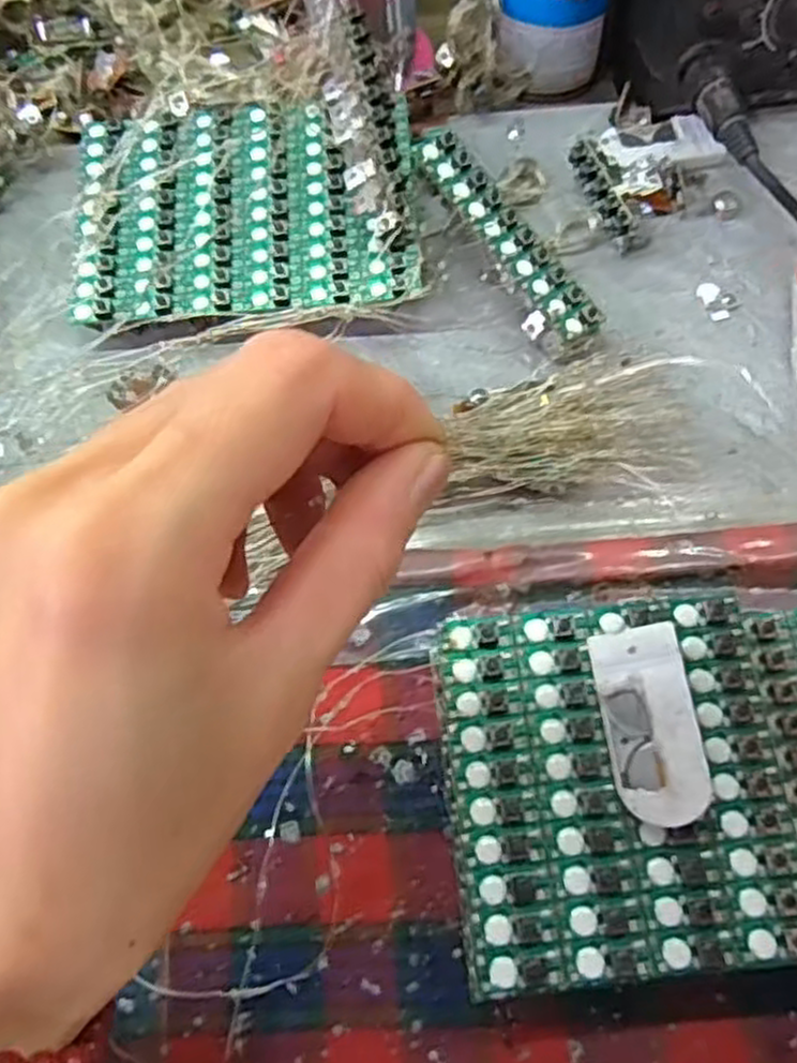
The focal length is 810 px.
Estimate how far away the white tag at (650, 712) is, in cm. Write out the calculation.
Edge pixels: (629, 628), (674, 828)
Real span ≈ 5.4 cm
Span in pixels = sqrt((674 - 629)^2 + (828 - 628)^2) = 205 px
Distance from the camera = focal length * real span / span in pixels = 810 * 5.4 / 205 = 21.3 cm
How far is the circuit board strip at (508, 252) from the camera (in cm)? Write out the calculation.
Edge pixels: (427, 133), (578, 346)
Real span ≈ 9.6 cm
Span in pixels = sqrt((578 - 427)^2 + (346 - 133)^2) = 261 px
Distance from the camera = focal length * real span / span in pixels = 810 * 9.6 / 261 = 29.8 cm
